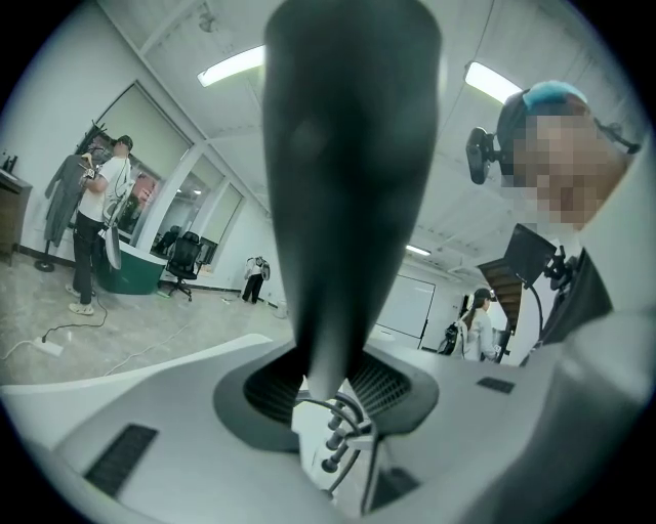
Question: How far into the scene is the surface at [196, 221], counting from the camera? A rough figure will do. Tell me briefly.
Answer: It's about 2.6 m away.

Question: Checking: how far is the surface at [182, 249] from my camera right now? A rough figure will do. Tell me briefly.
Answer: About 2.2 m.

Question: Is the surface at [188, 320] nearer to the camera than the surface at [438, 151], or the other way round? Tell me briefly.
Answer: The nearer one is the surface at [438, 151].

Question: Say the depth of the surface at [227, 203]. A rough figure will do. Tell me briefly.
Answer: The surface at [227, 203] sits about 3.1 m away.

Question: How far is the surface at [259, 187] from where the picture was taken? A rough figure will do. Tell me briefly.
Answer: It's 3.4 m away.

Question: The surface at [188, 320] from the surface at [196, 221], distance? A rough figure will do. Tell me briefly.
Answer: About 2.0 m, straight-line.

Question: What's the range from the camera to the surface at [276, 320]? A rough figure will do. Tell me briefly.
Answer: It's roughly 3.3 m from the lens.

